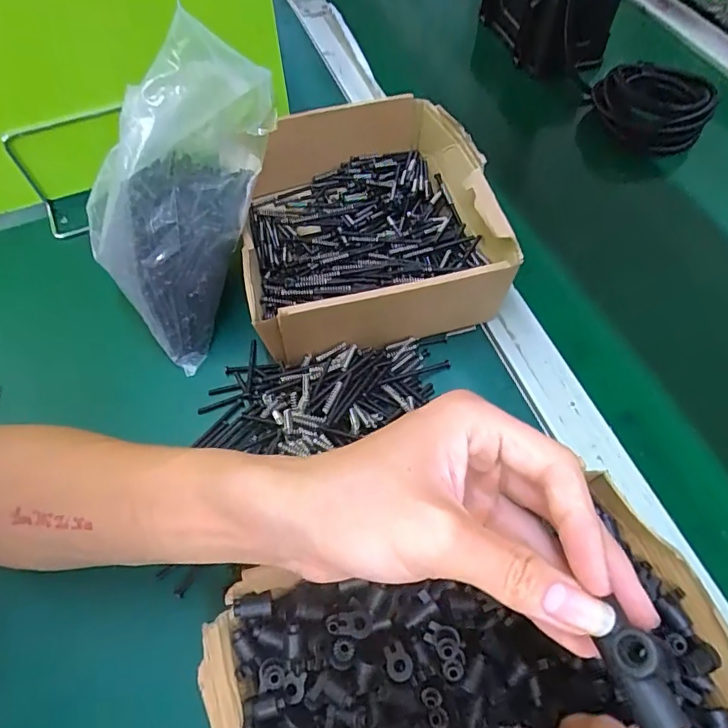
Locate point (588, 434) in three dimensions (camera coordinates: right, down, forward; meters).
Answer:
(0.161, 0.050, 0.364)

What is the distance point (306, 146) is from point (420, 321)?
0.205 m

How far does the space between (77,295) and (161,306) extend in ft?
0.869

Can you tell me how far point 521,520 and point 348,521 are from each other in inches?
3.15

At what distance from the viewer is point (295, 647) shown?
251 mm

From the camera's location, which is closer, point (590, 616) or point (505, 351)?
point (590, 616)

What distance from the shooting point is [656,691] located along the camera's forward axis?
0.150 meters

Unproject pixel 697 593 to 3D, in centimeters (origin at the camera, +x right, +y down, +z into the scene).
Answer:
(17.3, 11.9, 26.4)

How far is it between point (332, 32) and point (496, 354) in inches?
18.33

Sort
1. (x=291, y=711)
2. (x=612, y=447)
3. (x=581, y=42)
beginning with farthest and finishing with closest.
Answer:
(x=581, y=42) > (x=612, y=447) > (x=291, y=711)

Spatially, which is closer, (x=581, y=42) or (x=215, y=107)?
(x=215, y=107)

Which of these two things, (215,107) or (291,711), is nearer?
(291,711)

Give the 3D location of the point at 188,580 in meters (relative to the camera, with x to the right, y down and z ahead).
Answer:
(-0.113, 0.139, 0.328)

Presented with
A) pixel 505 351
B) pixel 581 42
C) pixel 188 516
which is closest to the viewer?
pixel 188 516

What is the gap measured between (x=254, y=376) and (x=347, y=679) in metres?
0.213

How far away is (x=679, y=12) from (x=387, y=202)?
0.516m

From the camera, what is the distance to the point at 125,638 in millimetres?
323

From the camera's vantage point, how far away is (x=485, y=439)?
0.633 ft

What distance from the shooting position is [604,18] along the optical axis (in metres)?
0.546

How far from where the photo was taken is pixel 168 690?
1.064 ft

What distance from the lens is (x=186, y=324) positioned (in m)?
0.380

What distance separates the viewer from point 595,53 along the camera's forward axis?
0.581 metres

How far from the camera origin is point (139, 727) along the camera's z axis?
12.51 inches
